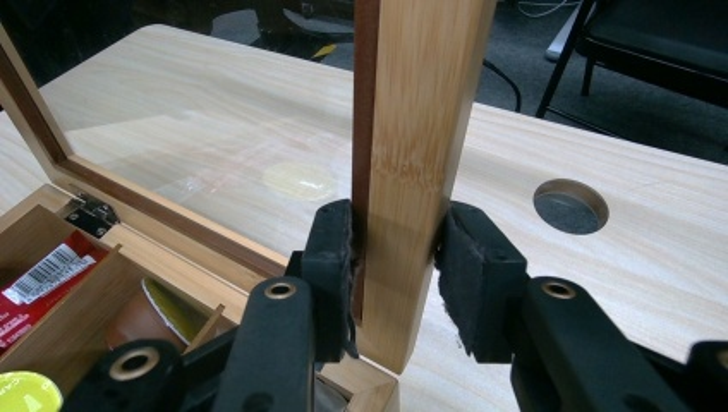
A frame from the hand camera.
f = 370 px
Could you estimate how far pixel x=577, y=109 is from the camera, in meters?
1.242 meters
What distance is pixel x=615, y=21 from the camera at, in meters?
0.794 meters
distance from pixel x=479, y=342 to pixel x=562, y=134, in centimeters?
28.8 centimeters
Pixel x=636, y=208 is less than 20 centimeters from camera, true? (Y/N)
N
